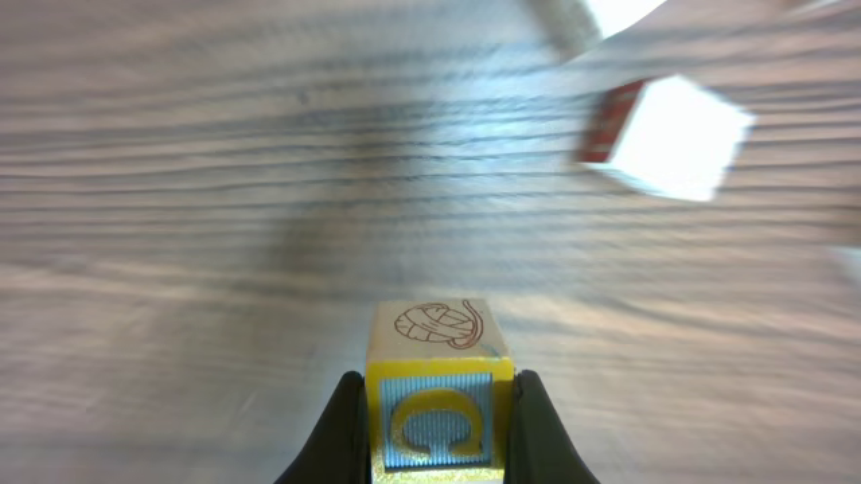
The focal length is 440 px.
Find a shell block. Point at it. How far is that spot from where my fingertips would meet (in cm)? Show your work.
Where the fingertips would meet: pixel (427, 397), depth ≈ 9.5 cm
Shell block: pixel (440, 365), depth ≈ 7.8 cm
Forward = object depth − fingertip depth = 7.8 − 9.5 = -1.7 cm
Right of the fingertips ≈ 0.2 cm
Down from the fingertips ≈ -1.2 cm
Total distance = √(forward² + right² + down²) = √((-1.7)² + 0.2² + (-1.2)²) = 2.1 cm
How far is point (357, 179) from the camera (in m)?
0.17
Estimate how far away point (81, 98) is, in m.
0.16
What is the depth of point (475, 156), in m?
0.18
